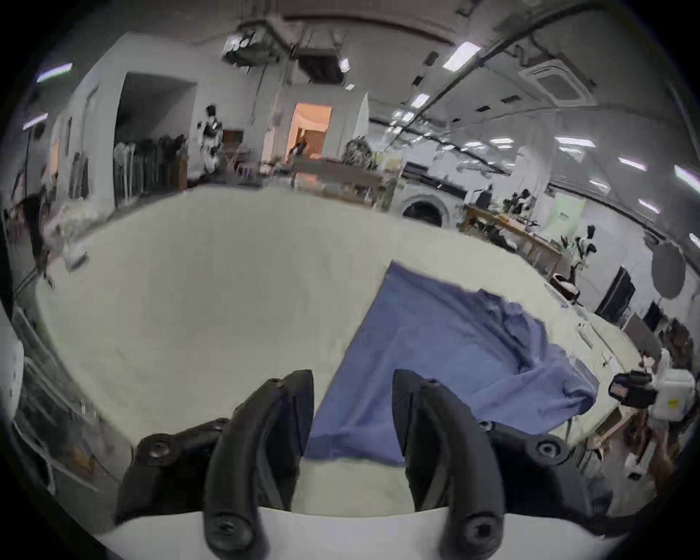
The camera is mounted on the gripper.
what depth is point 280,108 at Depth: 452.0 centimetres.
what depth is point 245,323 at Depth: 26.7 centimetres.
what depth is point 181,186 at Depth: 311.6 centimetres.
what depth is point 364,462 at Depth: 15.9 centimetres.
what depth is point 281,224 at Depth: 58.3 centimetres.
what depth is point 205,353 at Depth: 20.9 centimetres.
